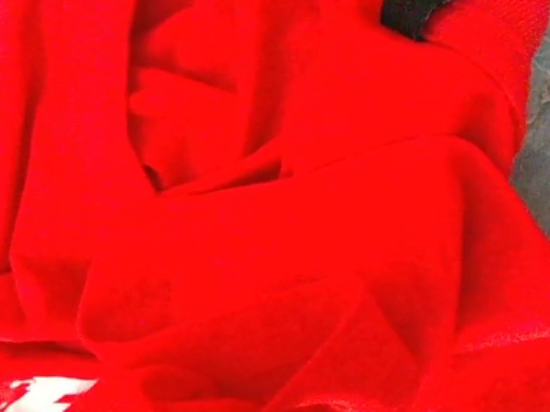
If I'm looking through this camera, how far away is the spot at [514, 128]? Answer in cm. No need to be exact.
12
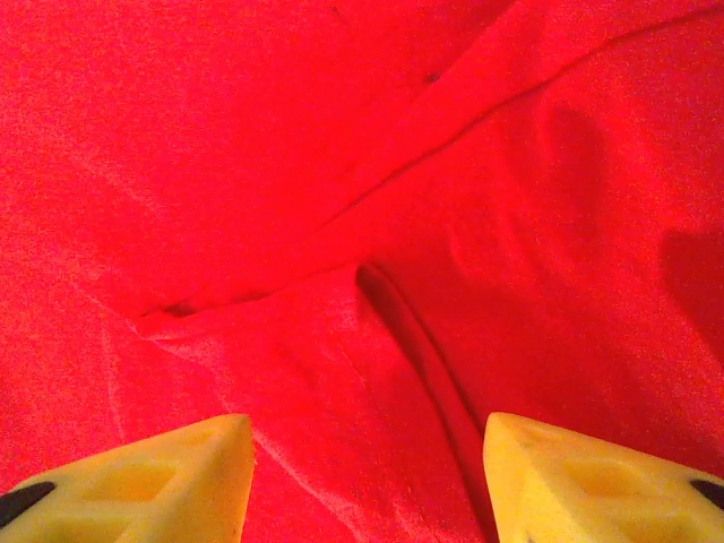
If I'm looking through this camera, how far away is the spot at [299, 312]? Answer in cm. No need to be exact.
12
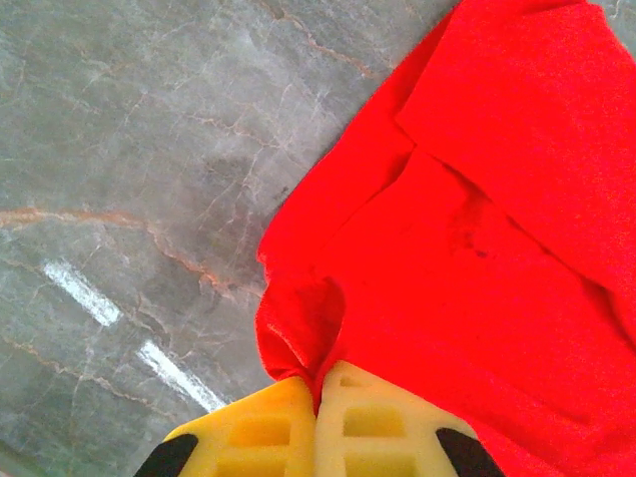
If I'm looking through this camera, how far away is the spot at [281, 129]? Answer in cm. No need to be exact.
19
